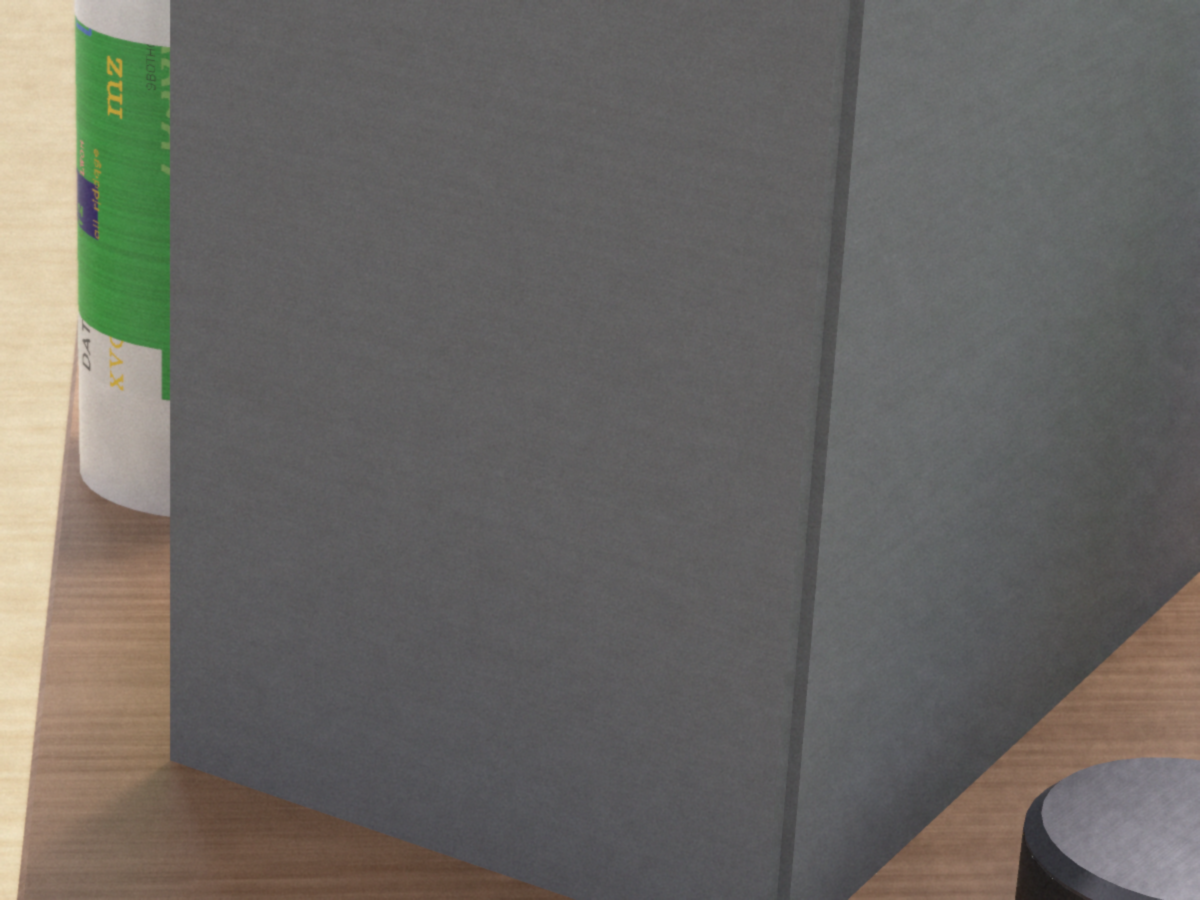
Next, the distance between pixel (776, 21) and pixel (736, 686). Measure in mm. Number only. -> 163
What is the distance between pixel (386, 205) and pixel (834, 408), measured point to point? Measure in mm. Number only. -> 123
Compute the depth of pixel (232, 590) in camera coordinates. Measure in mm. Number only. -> 834
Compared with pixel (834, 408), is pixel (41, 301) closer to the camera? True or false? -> False
